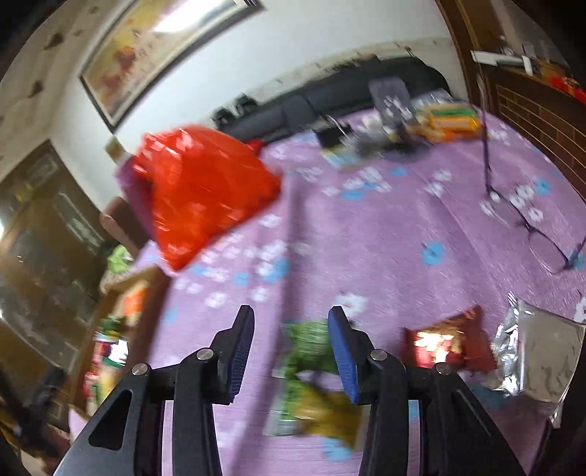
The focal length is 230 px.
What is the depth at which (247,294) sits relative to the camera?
25.0cm

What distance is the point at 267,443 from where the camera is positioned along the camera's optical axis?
0.127 m

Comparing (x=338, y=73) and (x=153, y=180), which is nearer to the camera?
(x=153, y=180)

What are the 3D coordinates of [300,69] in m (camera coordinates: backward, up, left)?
(-1.168, 1.257, -0.074)

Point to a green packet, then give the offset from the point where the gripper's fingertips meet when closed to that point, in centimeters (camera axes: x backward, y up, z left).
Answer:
(310,346), offset (-2.0, -3.0, -1.4)

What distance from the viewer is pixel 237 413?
15.5 centimetres

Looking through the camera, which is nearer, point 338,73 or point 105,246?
point 338,73

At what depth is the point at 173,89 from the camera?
1312mm

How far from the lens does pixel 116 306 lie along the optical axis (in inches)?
15.43

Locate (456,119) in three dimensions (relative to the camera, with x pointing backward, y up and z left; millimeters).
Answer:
(-234, 210, -263)

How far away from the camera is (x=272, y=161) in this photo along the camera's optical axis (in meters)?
0.504

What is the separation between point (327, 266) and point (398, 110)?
0.264 m

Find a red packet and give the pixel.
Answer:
[445,346]

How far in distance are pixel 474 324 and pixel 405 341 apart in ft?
0.161

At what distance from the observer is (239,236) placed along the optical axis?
0.340 meters

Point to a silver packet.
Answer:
[538, 357]

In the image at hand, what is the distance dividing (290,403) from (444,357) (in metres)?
0.103

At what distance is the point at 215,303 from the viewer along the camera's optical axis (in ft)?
0.873

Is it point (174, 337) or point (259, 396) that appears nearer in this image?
point (259, 396)

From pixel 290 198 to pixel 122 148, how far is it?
100.69 inches
